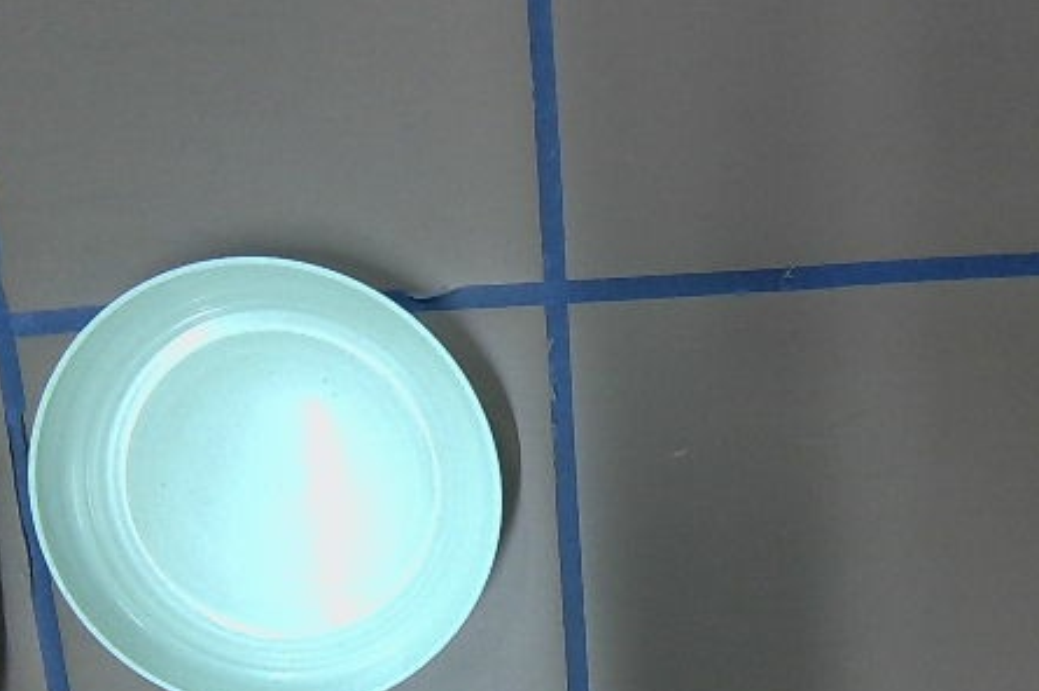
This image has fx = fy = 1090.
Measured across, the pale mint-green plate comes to 19.9 centimetres.
